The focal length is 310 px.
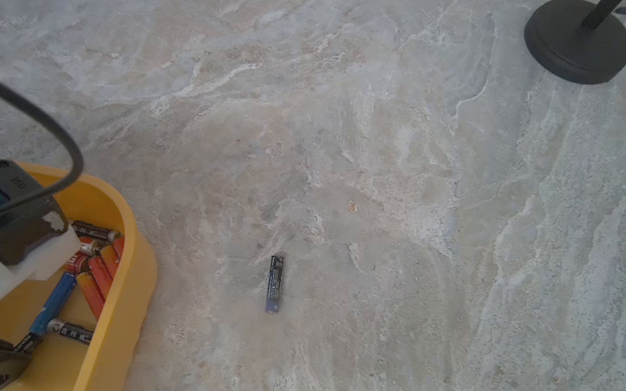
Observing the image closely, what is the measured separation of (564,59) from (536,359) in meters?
0.304

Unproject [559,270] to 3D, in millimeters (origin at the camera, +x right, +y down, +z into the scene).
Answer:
(213, 61, 256)

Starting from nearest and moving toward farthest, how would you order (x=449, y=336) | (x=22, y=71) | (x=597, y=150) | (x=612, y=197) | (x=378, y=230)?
(x=449, y=336)
(x=378, y=230)
(x=612, y=197)
(x=597, y=150)
(x=22, y=71)

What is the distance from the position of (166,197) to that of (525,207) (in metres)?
0.327

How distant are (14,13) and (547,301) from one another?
602mm

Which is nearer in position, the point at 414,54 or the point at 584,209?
the point at 584,209

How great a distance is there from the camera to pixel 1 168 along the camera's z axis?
0.503 feet

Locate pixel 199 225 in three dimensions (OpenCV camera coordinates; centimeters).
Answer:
(-9.7, 2.6, 26.8)

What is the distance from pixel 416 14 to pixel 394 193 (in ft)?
0.769

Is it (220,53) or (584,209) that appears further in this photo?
(220,53)

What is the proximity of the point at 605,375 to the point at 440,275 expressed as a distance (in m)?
0.141

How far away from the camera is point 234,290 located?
0.243 m

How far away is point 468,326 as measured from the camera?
0.233 m

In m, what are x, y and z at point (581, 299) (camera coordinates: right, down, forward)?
(0.226, 0.082, 0.245)

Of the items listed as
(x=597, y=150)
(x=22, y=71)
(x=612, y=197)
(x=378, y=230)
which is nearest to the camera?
(x=378, y=230)

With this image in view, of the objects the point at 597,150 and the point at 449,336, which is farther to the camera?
the point at 597,150

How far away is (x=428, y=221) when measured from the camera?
27.4 cm

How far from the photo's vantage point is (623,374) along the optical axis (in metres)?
0.218

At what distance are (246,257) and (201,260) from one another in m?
0.037

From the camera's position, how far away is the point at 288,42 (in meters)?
0.373

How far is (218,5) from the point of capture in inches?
15.59

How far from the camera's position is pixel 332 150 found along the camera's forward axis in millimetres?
308

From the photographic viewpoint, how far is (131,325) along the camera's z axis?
8.00 inches
